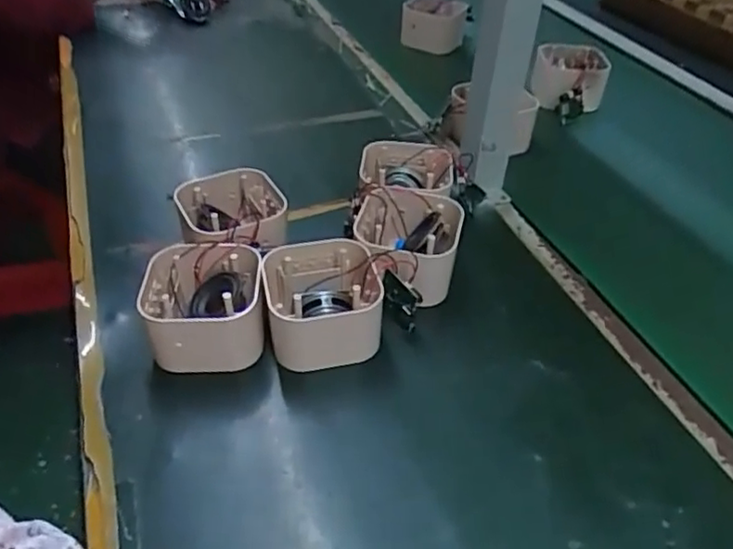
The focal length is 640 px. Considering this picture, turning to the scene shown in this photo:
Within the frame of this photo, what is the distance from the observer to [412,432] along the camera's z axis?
18.11 inches

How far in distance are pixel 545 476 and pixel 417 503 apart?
0.09 meters

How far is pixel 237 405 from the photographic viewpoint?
485 mm

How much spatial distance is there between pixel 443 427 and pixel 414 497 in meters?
0.06

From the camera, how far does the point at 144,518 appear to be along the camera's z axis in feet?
1.33

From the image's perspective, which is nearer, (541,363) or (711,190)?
(541,363)

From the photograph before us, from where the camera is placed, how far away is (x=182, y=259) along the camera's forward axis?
0.52m

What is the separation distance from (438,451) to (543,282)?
20.9 cm

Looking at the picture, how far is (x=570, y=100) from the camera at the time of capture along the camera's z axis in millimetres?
833

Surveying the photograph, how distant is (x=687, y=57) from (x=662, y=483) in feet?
2.65

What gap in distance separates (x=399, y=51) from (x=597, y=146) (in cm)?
39.7

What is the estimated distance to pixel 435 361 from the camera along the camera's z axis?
20.02 inches

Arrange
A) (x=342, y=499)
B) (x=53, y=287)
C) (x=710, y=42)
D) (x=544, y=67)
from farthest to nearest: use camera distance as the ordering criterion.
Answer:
(x=53, y=287)
(x=710, y=42)
(x=544, y=67)
(x=342, y=499)

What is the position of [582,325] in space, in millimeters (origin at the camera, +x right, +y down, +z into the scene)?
(185, 43, 546)

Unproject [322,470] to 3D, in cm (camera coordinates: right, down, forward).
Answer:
(-3.1, 13.6, 44.2)

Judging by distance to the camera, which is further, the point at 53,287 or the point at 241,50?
the point at 53,287

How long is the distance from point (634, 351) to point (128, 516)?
1.313ft

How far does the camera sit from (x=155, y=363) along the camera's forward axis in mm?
495

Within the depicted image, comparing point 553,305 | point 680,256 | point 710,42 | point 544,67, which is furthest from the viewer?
point 710,42

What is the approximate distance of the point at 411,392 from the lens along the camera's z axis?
48.7 cm

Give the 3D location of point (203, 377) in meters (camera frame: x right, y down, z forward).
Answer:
(-0.127, 0.081, 0.497)

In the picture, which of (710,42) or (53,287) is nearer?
(710,42)

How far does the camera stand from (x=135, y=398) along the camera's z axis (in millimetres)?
487
